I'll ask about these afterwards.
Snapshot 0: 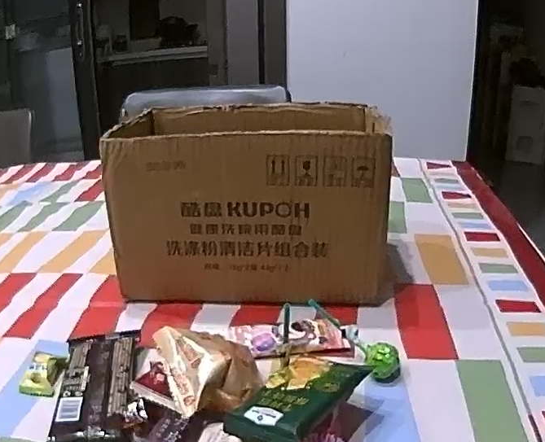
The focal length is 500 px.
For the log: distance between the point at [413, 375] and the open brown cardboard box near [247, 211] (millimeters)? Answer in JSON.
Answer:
{"result_mm": 178}
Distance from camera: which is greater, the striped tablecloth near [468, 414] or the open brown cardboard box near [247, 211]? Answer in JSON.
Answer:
{"result": "open brown cardboard box"}
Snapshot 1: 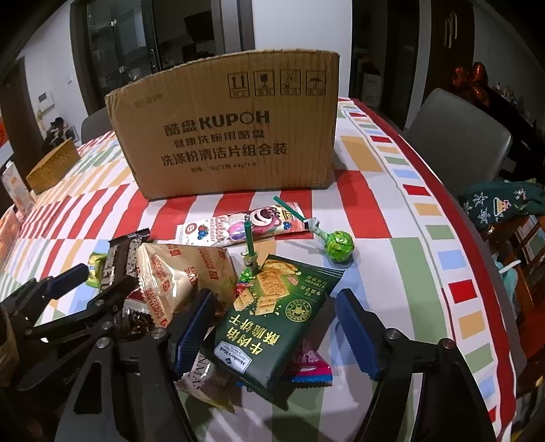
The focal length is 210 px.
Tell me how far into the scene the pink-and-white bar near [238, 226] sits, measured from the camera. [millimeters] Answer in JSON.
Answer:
{"result_mm": 189}
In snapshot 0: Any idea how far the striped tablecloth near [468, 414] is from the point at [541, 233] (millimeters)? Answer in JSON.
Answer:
{"result_mm": 2360}
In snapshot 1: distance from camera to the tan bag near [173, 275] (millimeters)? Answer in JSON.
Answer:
{"result_mm": 114}
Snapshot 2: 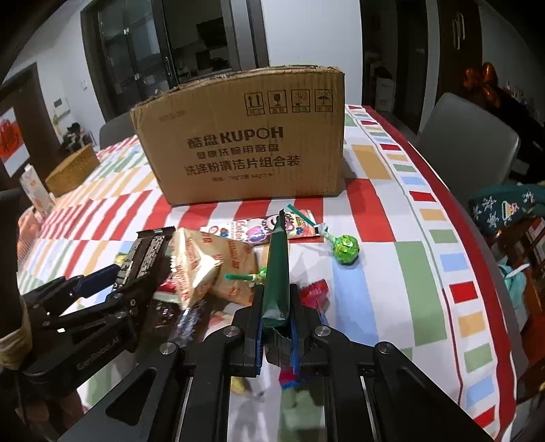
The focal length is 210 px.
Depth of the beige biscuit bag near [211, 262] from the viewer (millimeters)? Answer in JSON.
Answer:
{"result_mm": 143}
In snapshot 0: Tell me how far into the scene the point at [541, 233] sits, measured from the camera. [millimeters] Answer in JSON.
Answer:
{"result_mm": 2305}
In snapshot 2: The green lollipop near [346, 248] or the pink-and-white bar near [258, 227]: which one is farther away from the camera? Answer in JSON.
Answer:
{"result": "pink-and-white bar"}
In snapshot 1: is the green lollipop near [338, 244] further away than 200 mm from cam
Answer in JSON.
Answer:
{"result": false}
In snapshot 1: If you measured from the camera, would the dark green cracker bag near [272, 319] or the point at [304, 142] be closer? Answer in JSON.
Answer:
{"result": "dark green cracker bag near [272, 319]"}
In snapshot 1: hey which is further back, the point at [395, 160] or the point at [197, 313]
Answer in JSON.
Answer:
{"result": "point at [395, 160]"}
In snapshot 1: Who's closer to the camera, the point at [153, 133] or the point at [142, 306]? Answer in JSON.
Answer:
{"result": "point at [142, 306]"}
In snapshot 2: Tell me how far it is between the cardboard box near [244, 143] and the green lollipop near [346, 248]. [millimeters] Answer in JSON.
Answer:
{"result_mm": 142}
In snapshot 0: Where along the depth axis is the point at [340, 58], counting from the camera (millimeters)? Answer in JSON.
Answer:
{"result_mm": 1517}
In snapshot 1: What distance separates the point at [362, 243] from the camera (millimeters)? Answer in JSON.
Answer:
{"result_mm": 183}
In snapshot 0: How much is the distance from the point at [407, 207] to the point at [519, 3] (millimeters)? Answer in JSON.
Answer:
{"result_mm": 3490}
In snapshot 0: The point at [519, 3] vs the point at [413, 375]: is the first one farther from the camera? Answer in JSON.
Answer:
{"result": true}
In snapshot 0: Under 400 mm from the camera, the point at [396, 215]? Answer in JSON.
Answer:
{"result": false}
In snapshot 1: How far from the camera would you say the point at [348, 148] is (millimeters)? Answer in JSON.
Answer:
{"result_mm": 298}
